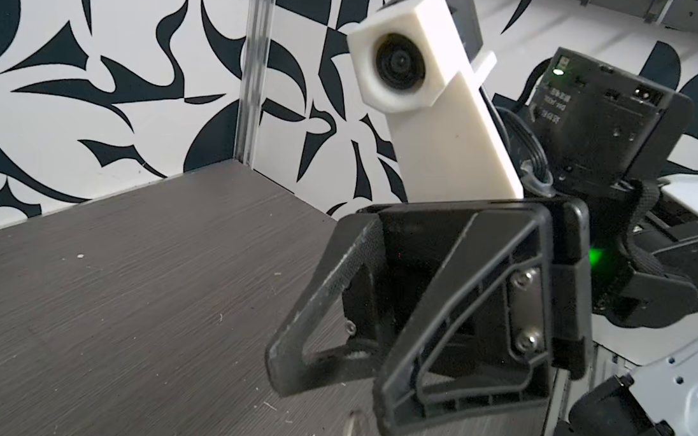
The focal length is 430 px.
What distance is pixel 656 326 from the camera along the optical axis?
0.24 metres

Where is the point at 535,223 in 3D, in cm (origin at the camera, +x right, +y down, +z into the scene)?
(6.2, 0.2, 14.3)

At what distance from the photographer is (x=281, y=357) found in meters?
0.13

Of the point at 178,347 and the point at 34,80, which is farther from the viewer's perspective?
the point at 34,80

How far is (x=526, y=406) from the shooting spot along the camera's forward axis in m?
0.15

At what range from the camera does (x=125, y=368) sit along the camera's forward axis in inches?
17.63

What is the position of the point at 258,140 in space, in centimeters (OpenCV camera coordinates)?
(-20.2, -16.1, 96.2)

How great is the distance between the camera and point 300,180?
0.93 m

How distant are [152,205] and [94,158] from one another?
111 millimetres

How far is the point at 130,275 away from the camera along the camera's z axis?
56.3 cm

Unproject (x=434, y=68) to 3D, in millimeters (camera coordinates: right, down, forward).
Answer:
(28, -46, 144)

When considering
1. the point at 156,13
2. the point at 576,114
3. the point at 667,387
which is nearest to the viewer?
the point at 576,114

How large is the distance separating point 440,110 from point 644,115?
10.3 centimetres

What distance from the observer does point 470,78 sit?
156mm

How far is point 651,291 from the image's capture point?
9.09 inches

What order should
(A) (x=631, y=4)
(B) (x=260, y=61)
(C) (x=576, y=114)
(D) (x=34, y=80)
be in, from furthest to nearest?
(B) (x=260, y=61), (D) (x=34, y=80), (A) (x=631, y=4), (C) (x=576, y=114)

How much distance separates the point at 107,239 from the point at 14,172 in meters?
0.15

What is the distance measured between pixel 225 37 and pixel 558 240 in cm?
80.2

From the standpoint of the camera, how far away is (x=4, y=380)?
40.4cm

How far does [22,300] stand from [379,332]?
0.50m

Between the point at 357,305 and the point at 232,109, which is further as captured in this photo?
the point at 232,109

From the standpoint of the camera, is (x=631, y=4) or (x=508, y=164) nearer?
(x=508, y=164)

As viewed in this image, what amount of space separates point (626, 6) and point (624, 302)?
45.4 centimetres
